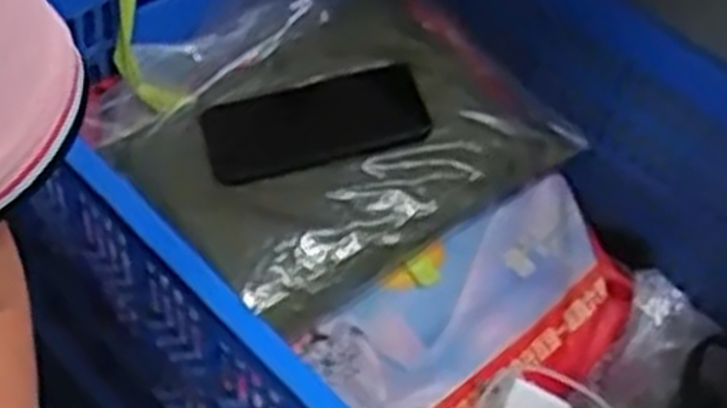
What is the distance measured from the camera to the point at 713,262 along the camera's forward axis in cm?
89.6

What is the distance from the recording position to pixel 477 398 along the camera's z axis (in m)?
0.82

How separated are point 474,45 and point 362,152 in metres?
0.15

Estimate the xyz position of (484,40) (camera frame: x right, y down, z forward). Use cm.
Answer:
(9.9, -13.5, 95.7)

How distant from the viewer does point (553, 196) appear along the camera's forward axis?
0.91 m

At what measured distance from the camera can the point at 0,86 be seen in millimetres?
335

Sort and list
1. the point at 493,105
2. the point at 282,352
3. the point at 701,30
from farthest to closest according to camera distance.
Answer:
the point at 493,105
the point at 701,30
the point at 282,352

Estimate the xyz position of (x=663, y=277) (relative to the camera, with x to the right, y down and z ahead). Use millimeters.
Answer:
(234, 58, 908)

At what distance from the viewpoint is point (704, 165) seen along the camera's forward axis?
86.9cm

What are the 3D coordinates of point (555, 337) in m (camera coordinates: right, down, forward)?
(0.145, 0.101, 0.870)

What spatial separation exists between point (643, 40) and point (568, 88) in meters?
0.08

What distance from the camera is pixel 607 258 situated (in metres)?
0.93

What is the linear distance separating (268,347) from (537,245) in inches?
12.93

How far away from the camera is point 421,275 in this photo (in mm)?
871

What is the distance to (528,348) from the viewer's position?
2.822ft

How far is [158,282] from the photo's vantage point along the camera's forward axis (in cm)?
74.2

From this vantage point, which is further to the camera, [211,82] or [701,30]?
[211,82]

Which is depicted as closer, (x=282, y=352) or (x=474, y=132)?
(x=282, y=352)

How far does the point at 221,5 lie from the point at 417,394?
36.3 centimetres

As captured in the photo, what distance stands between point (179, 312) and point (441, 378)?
20.9 centimetres

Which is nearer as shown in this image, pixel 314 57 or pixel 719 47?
pixel 719 47

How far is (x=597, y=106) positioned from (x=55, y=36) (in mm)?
622

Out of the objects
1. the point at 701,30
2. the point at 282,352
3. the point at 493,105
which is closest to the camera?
the point at 282,352
